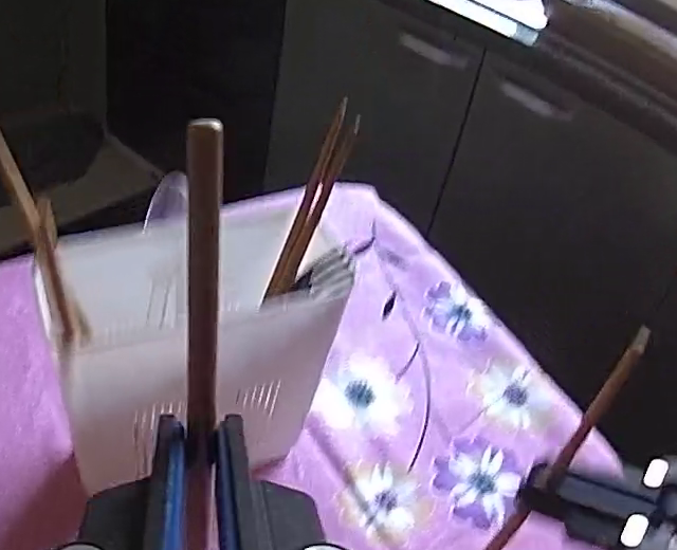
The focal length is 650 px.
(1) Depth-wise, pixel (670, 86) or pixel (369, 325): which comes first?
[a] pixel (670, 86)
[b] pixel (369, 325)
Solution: b
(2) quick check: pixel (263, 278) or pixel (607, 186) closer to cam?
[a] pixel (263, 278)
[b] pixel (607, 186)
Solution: a
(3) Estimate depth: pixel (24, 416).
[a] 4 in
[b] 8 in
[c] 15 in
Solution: c
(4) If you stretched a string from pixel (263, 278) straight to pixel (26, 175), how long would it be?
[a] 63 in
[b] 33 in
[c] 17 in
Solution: a
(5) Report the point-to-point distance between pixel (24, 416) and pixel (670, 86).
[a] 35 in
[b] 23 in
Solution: a
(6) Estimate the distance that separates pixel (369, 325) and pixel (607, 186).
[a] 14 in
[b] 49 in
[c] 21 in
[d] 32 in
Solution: c
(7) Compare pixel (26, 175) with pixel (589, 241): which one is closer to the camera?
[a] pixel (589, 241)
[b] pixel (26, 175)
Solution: a
